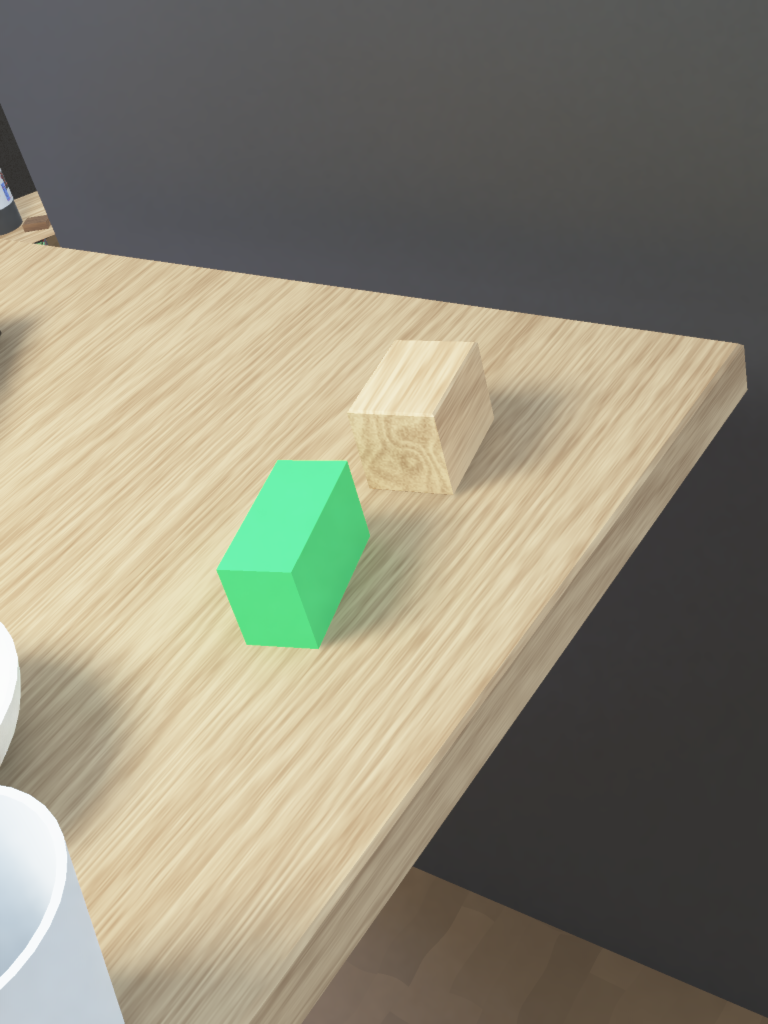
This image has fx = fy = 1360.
Prompt: Distance of the block located at x=422, y=416 from the lens (centimetres)? No need to be exact.
Response: About 58 centimetres.

Prompt: what depth is the surface at x=291, y=542 at
(Unit: centimetres) No need to be exact.
Response: 54 centimetres from the camera.

Prompt: So how far away from us is the surface at x=22, y=901 in this picture (centimetres)? No need to be exact.
Response: Roughly 43 centimetres from the viewpoint.

Prompt: What's farther from the viewpoint: the surface at x=499, y=844 or the surface at x=381, y=400?
Response: Farther: the surface at x=499, y=844

Prompt: Can you estimate how far the block located at x=422, y=416 is from the surface at x=291, y=542 (centimetres)? No need to be exact.
Response: About 9 centimetres.

Prompt: What distance is the surface at x=748, y=358 from the camera at (centimetres)? No need to be exact.
Response: Somewhere near 73 centimetres.

